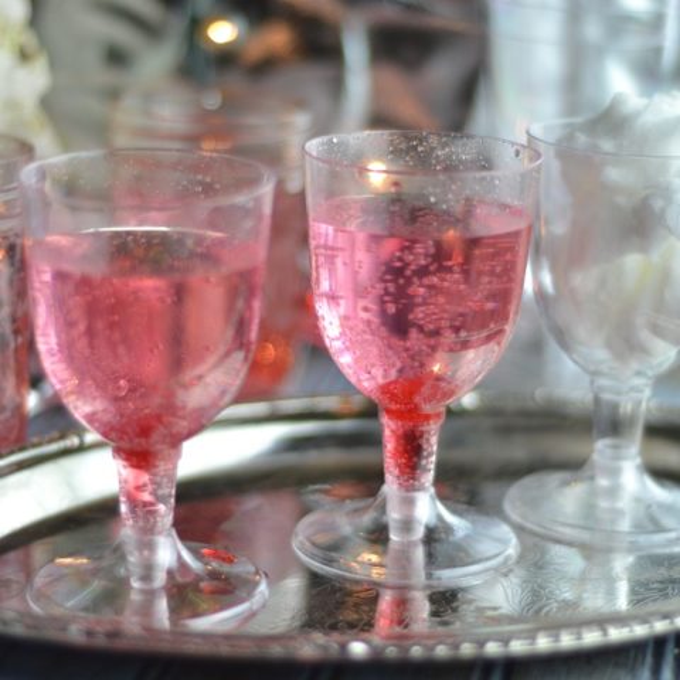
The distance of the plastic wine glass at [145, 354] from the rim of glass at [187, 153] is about 66 millimetres.
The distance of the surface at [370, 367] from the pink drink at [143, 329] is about 71 millimetres.
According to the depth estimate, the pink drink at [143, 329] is 653 millimetres from the camera.
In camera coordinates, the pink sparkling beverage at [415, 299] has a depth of 674 millimetres.
